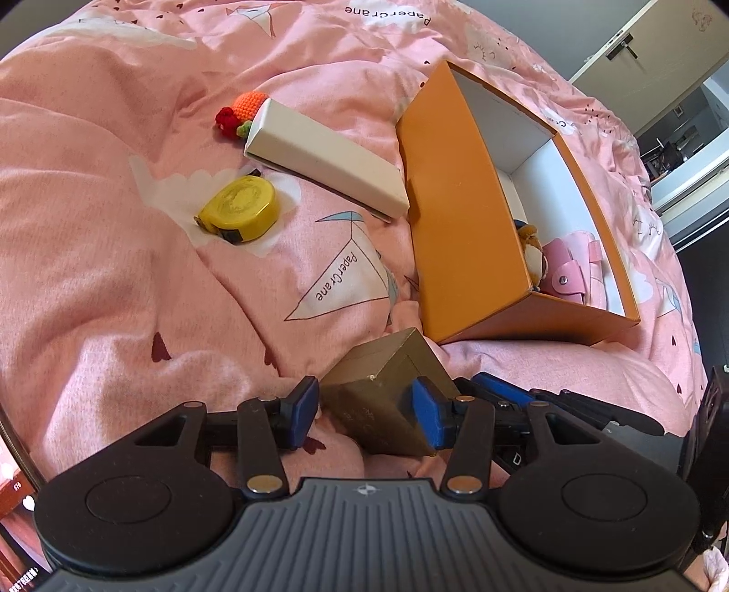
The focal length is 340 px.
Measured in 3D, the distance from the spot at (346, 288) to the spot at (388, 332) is 5 cm.
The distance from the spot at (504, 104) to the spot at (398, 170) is 19 cm.
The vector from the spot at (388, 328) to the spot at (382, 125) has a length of 25 cm.
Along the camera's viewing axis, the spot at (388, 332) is 25 cm out.
